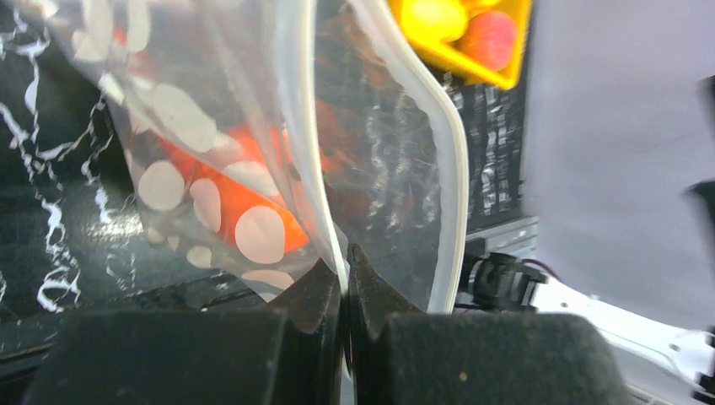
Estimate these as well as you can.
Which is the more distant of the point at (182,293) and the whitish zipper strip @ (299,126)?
point at (182,293)

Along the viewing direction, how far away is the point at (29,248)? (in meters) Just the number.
0.277

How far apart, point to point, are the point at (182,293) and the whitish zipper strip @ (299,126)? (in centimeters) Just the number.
33.0

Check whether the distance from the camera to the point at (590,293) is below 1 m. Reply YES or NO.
YES.

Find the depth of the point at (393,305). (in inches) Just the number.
3.3

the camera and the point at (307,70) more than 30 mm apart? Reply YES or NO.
YES.

